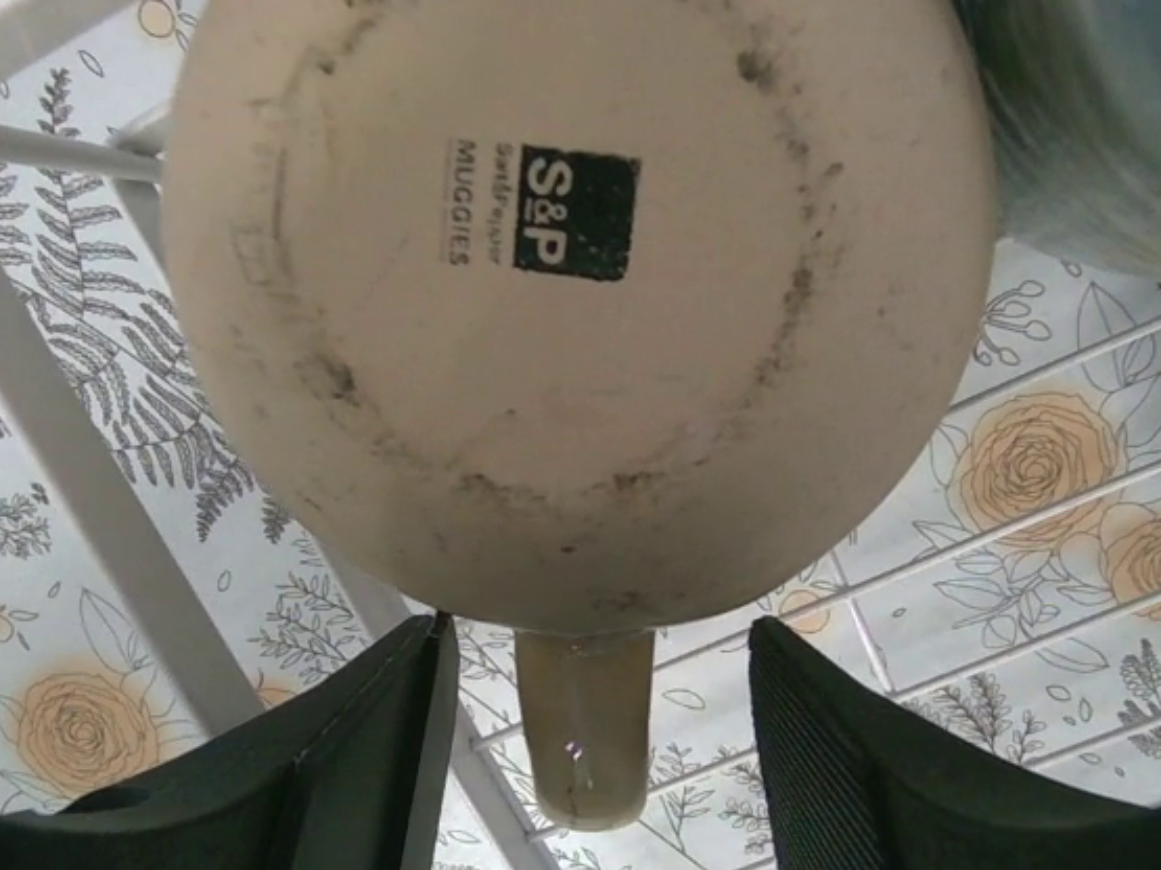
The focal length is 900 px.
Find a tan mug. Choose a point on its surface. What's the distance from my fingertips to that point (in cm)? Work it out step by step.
Where the fingertips would meet: at (597, 625), depth: about 14.9 cm
Tan mug: at (578, 293), depth: about 8.0 cm
Ahead = object depth - fingertip depth = 8.0 - 14.9 = -6.9 cm
Right of the fingertips: about -0.1 cm
Down from the fingertips: about -3.8 cm
Total distance = sqrt(ahead^2 + right^2 + down^2) = sqrt((-6.9)^2 + (-0.1)^2 + (-3.8)^2) = 7.9 cm
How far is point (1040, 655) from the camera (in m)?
0.229
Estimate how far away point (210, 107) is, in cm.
8.1
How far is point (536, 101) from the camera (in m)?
0.076
